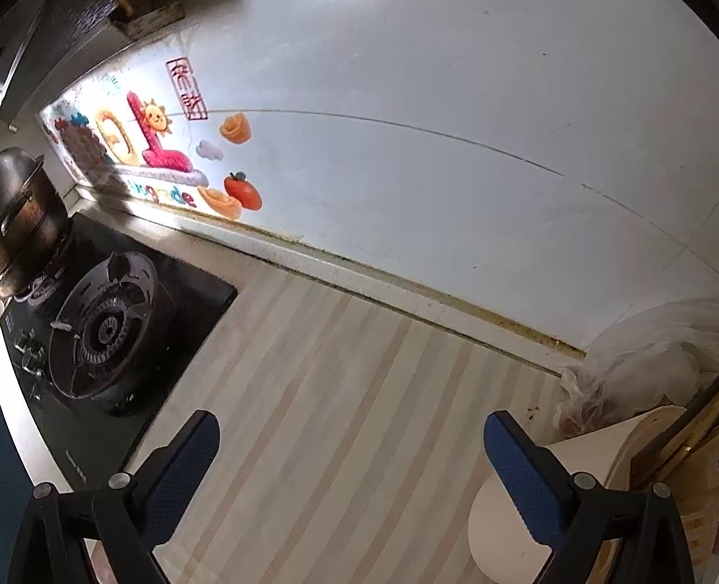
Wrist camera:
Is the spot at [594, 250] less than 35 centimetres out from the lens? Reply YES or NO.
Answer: YES
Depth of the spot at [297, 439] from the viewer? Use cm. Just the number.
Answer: 29.3
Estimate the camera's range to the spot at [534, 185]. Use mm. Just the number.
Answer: 185
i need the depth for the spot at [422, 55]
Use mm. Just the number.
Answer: 151
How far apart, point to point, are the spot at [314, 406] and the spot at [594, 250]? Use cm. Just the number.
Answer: 29.2
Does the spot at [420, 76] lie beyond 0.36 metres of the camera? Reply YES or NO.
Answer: NO
